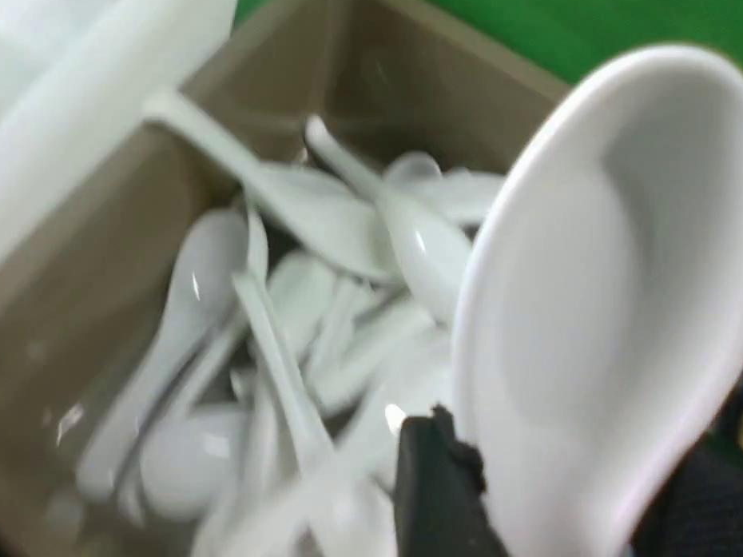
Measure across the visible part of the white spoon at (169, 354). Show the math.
Real size: about 15.2 cm
Edge pixels: (100, 500), (236, 214)
Size in pixels = sqrt((236 - 100)^2 + (500 - 214)^2) = 317 px
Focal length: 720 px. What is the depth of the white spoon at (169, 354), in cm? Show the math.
Depth = focal length * real size / size in pixels = 720 * 15.2 / 317 = 34.5 cm
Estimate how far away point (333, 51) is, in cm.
40.9
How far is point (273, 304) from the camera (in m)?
0.35
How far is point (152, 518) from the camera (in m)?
0.32
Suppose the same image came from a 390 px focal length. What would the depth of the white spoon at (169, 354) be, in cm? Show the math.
Depth = focal length * real size / size in pixels = 390 * 15.2 / 317 = 18.7 cm
